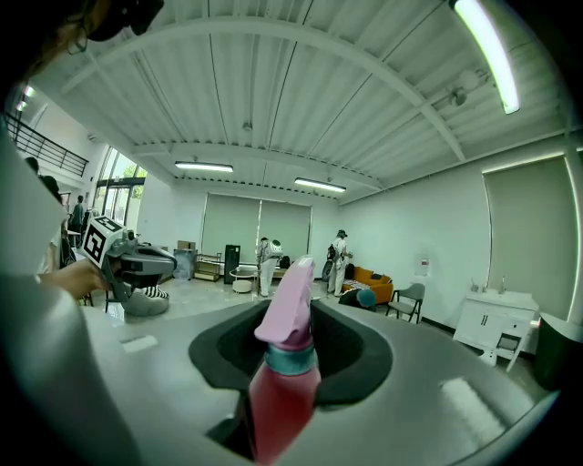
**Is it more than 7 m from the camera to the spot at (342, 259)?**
no

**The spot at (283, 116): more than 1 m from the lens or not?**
yes

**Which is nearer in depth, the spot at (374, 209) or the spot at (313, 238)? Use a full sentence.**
Looking at the spot at (374, 209) and the spot at (313, 238), the camera sits closer to the spot at (374, 209).

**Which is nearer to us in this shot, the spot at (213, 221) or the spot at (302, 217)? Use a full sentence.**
Of the spot at (302, 217) and the spot at (213, 221), the one nearer the lens is the spot at (213, 221).

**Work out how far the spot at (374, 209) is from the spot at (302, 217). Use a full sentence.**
The spot at (302, 217) lies at a distance from the spot at (374, 209) of about 2.49 m.

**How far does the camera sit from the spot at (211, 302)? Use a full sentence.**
The camera sees the spot at (211, 302) at a depth of 2.49 m.

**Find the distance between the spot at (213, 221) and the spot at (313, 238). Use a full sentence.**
The distance from the spot at (213, 221) to the spot at (313, 238) is 3.61 m.

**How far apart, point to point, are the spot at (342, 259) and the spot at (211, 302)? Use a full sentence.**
Measured in 3D, the distance from the spot at (342, 259) to the spot at (211, 302) is 3.24 m.

